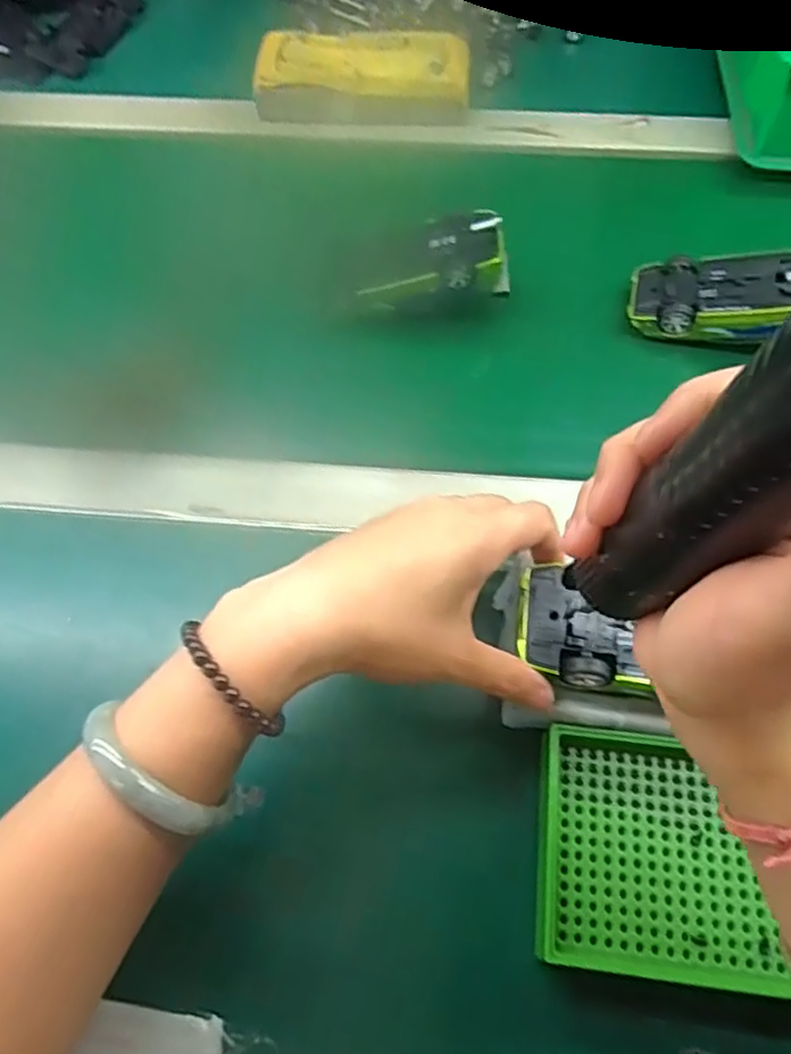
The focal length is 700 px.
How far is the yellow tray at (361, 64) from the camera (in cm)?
56.1
